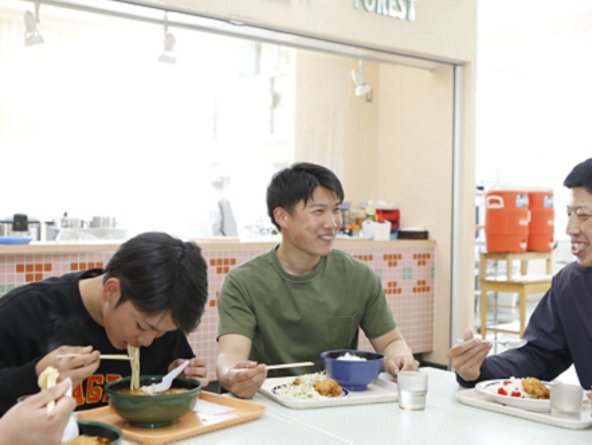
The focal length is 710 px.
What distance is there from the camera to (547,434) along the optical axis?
5.05 ft

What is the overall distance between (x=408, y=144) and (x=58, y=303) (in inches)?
175

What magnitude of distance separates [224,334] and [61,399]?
1.17 metres

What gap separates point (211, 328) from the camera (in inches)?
171

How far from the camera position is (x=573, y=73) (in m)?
8.78

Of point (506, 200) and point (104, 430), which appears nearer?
point (104, 430)

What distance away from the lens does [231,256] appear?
4.45 meters

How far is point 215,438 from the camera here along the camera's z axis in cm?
147

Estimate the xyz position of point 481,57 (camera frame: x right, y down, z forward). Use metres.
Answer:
(2.09, -1.86, 8.00)

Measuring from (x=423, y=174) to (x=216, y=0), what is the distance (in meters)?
2.33

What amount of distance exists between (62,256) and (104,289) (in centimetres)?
236

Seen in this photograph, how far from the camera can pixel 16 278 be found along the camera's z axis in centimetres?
371

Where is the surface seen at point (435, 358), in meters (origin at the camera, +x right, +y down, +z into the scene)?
(1.08, 1.05, 5.50)

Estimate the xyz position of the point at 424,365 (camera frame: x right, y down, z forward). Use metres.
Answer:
(0.99, 1.09, 5.46)

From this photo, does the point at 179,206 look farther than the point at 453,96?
Yes

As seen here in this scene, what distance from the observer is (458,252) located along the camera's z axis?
5.39m

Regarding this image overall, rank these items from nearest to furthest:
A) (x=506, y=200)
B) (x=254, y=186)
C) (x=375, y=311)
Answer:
(x=375, y=311)
(x=506, y=200)
(x=254, y=186)

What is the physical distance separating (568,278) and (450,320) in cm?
344

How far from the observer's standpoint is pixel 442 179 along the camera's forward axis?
18.1 ft

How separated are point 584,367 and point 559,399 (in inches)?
15.1

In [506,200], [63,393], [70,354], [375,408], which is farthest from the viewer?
[506,200]

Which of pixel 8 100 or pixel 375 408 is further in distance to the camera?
pixel 8 100

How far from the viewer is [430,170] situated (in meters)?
5.63
